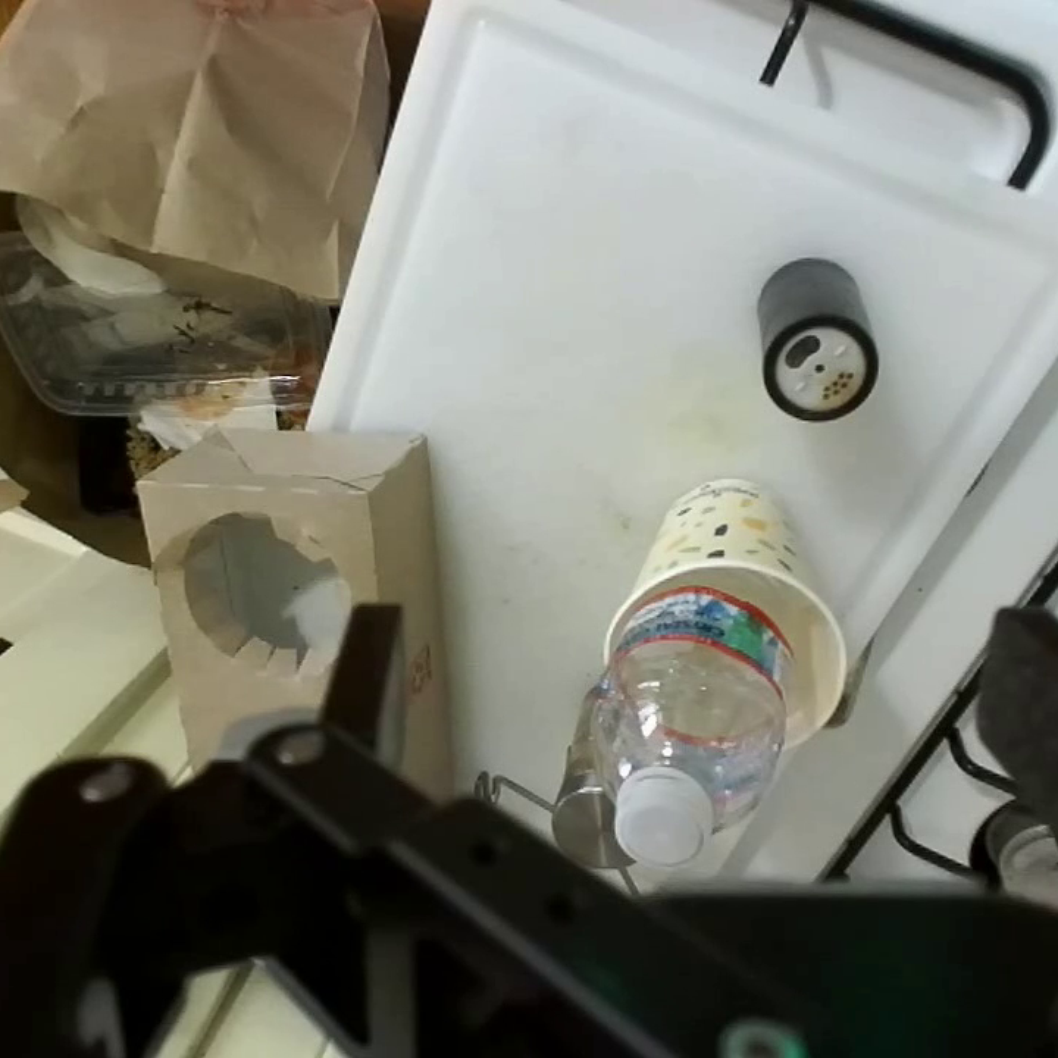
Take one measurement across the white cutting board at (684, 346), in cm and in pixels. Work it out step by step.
Real size ~ 35.4 cm
Endpoints: (506, 773), (786, 104)
Size in pixels = sqrt((786 - 506)**2 + (773 - 104)**2) = 725 px
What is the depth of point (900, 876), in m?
0.602
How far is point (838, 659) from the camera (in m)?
0.389
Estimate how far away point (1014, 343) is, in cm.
43.7
